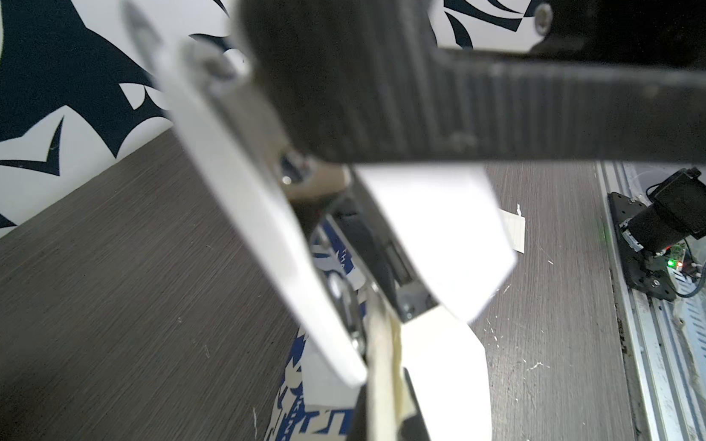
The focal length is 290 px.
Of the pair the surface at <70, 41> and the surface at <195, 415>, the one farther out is the surface at <70, 41>.
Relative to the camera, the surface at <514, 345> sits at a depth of 325 millimetres.
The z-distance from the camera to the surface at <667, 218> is 373 millimetres.
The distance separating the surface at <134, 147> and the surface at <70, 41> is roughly 131 millimetres.
